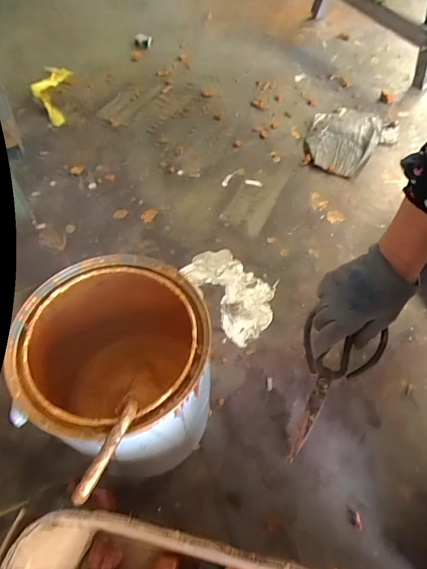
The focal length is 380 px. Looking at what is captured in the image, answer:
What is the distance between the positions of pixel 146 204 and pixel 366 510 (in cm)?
56.1

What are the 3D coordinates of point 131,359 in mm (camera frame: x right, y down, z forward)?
(-106, 96, 492)

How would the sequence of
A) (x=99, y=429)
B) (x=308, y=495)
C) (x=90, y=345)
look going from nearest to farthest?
(x=99, y=429)
(x=308, y=495)
(x=90, y=345)

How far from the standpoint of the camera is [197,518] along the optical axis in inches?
16.44

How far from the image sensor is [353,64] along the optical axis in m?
1.006

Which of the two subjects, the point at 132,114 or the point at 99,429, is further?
the point at 132,114

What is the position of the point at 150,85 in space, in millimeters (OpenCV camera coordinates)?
(-154, -489, 935)

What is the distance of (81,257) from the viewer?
624 millimetres

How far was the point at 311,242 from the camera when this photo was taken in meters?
0.649

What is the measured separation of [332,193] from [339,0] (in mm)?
761

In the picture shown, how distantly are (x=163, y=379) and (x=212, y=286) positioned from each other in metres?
0.183

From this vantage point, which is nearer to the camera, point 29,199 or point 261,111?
point 29,199

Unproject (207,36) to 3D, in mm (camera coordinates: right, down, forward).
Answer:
(-18, -709, 1090)

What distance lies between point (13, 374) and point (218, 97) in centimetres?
82.6

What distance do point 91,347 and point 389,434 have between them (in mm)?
386

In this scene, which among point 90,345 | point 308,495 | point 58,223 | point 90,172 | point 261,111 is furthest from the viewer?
point 261,111

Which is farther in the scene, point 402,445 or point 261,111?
point 261,111

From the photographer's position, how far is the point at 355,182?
74.7 centimetres

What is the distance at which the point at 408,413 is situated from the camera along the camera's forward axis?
0.491 metres

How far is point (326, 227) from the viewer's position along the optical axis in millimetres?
674

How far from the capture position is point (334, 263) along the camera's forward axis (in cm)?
62.2

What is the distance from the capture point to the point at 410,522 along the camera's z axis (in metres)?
0.412

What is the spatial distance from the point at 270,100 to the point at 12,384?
0.842m
